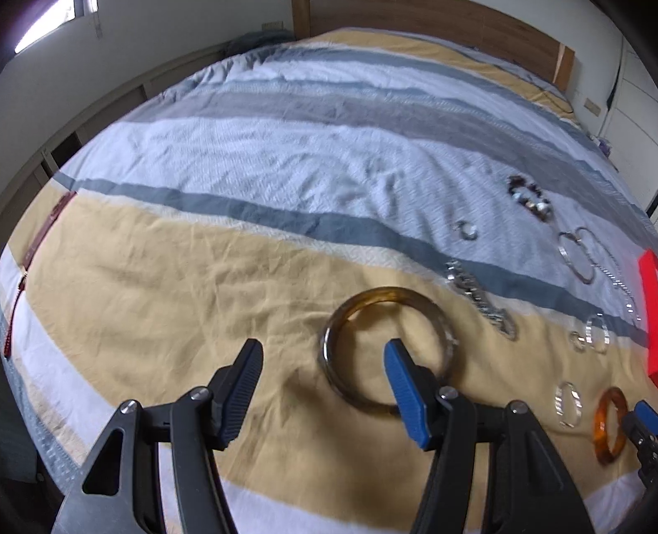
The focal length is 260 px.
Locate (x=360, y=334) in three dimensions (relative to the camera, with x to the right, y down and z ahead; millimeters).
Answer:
(18, 38, 142)

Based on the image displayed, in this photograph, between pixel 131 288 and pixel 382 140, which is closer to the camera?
pixel 131 288

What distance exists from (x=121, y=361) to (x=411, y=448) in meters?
0.19

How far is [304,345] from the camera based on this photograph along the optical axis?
0.14 m

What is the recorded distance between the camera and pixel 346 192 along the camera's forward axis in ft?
0.69

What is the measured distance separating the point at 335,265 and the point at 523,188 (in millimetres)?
257

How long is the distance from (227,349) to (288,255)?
7.4cm

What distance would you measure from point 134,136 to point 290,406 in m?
0.50

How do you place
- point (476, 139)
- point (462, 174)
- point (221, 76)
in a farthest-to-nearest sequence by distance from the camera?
1. point (221, 76)
2. point (476, 139)
3. point (462, 174)

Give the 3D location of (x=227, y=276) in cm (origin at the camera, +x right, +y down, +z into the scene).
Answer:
(-6.9, 0.6, 16.5)

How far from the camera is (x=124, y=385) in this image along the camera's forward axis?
11.7 centimetres

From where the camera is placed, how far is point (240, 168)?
23.7 cm

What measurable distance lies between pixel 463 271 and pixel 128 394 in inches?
9.74

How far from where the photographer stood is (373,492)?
9.0 centimetres

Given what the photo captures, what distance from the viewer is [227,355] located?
5.31 inches

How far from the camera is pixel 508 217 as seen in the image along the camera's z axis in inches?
7.72

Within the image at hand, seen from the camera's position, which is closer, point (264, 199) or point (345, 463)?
point (345, 463)

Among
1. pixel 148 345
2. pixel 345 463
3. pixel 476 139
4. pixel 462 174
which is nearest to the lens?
pixel 345 463

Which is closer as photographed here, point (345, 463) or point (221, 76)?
point (345, 463)

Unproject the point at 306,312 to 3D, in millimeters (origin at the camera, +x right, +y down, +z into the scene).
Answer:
(-13, 27, 150)

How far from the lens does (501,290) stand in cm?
15.8

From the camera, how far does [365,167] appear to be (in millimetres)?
233

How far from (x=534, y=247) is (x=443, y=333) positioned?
0.14 m
